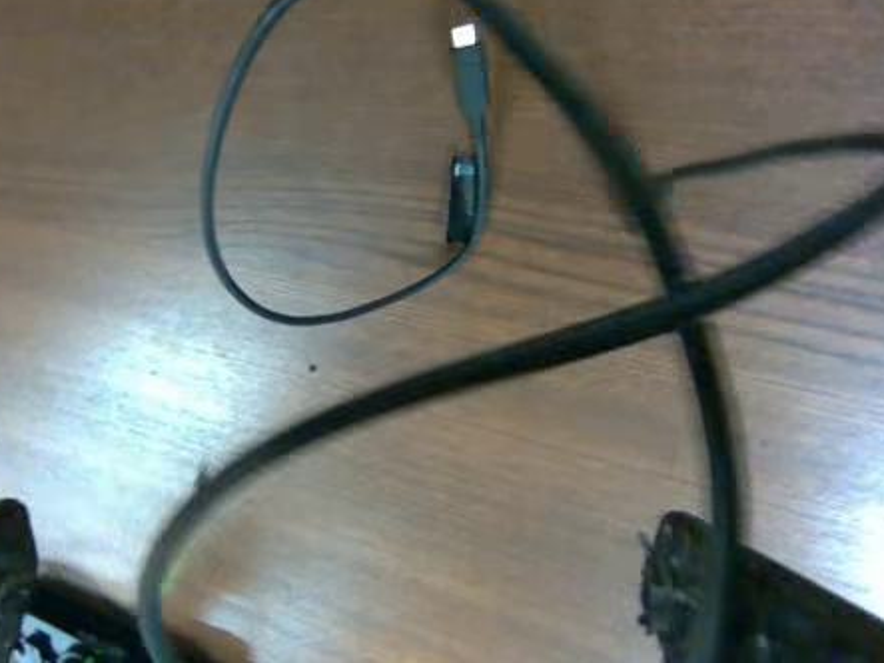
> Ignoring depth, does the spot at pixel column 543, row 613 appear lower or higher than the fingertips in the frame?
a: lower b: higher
a
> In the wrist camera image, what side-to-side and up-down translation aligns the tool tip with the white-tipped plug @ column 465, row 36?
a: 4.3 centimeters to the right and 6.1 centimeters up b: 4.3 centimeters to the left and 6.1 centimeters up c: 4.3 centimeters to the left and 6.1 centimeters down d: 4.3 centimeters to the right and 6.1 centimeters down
a
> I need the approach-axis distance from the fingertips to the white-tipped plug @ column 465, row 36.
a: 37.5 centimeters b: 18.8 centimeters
b
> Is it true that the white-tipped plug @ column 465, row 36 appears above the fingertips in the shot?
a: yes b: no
a
